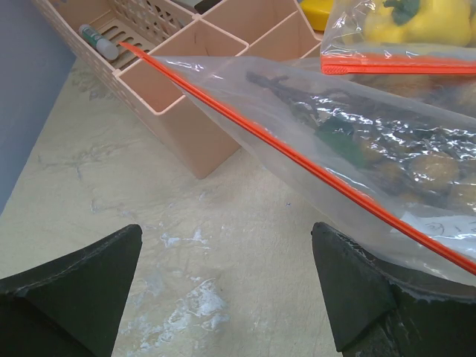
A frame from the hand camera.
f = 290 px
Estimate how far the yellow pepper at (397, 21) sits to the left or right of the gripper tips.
128 millimetres to the right
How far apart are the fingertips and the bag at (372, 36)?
Approx. 196 millimetres
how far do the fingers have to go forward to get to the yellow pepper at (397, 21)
Approx. 154 millimetres
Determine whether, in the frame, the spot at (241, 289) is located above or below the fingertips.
Below
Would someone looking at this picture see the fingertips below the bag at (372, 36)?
Yes
